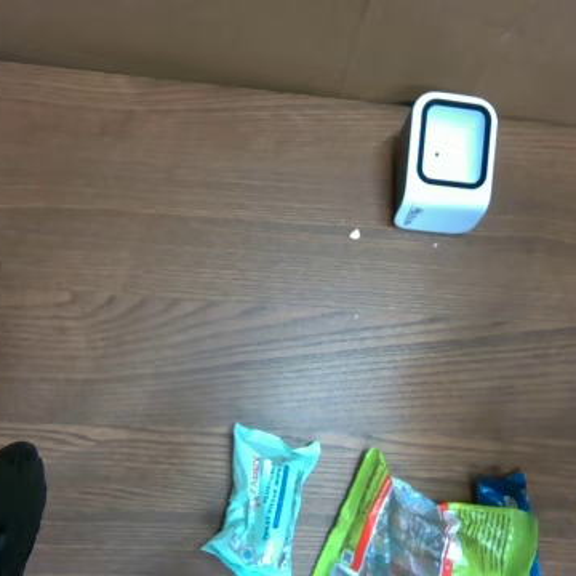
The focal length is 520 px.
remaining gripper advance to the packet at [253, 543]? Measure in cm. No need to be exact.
22 cm
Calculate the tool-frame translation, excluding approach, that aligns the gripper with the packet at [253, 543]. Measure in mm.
left by 46 mm and down by 297 mm
